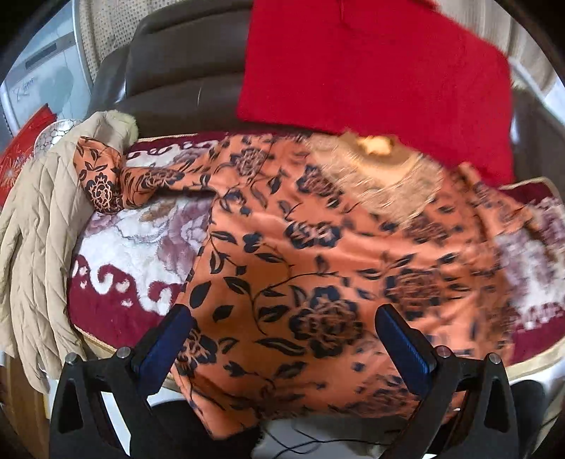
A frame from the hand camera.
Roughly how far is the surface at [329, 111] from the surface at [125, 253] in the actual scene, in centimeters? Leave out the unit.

47.4

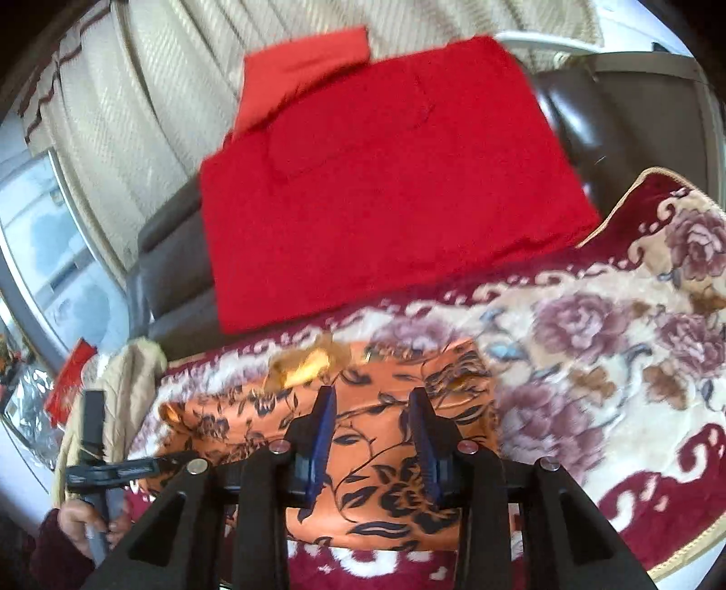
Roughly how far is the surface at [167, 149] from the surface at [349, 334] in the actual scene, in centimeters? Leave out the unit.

105.3

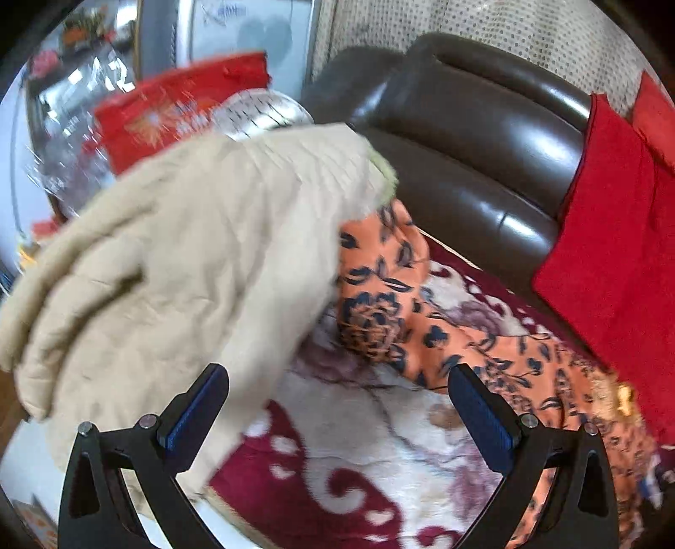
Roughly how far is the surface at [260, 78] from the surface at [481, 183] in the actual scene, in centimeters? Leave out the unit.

43.1

